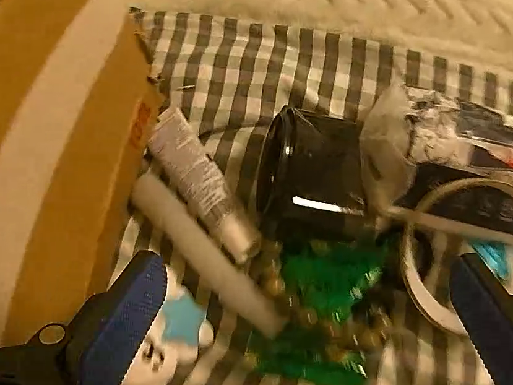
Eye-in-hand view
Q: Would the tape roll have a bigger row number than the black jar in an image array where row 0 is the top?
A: yes
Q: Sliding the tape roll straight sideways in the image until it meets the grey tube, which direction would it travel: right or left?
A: left
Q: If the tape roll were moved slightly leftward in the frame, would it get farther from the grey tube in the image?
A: no
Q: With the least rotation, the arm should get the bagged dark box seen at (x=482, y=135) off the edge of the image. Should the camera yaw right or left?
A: left
